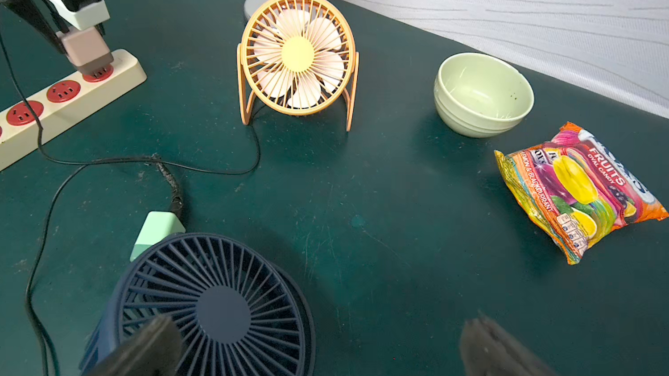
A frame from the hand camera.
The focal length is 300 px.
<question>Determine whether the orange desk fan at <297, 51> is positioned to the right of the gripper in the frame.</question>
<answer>No.</answer>
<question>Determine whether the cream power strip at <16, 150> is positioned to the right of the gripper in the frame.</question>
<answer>No.</answer>
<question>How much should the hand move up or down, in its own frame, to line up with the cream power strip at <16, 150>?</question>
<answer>2.1 in down.</answer>
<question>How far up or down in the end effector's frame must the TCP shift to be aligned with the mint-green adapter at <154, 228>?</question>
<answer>3.4 in down.</answer>
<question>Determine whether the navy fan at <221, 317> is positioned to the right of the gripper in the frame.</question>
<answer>No.</answer>
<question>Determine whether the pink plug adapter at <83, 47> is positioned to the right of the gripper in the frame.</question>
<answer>No.</answer>
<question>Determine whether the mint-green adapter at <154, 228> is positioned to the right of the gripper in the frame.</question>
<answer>No.</answer>
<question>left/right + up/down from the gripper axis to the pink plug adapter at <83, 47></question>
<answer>10.9 in left, then 1.8 in up.</answer>
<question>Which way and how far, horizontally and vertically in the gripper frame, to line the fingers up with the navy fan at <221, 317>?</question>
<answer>2.4 in left, then 3.2 in down.</answer>
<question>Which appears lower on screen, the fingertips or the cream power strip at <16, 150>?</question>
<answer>The fingertips.</answer>
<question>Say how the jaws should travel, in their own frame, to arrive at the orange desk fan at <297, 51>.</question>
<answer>0.9 in left, then 1.6 in up, then 12.2 in forward.</answer>
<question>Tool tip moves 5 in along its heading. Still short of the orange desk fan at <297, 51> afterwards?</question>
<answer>Yes.</answer>
